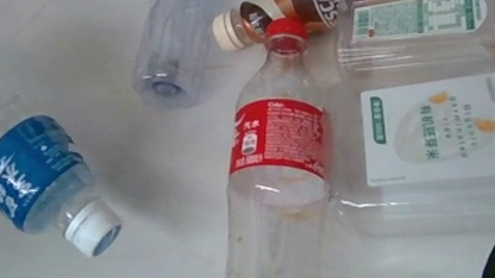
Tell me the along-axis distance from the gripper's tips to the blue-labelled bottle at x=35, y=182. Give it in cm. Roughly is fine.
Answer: 18 cm
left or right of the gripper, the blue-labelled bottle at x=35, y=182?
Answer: Left
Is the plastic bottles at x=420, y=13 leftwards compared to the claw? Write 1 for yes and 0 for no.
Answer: 0
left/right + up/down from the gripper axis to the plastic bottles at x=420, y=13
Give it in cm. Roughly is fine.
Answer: 13 cm to the right, 5 cm down
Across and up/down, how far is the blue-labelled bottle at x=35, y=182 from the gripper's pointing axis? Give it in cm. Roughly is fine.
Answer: 10 cm to the left, 13 cm down
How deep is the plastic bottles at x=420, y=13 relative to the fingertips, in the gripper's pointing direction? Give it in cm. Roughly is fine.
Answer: 24 cm
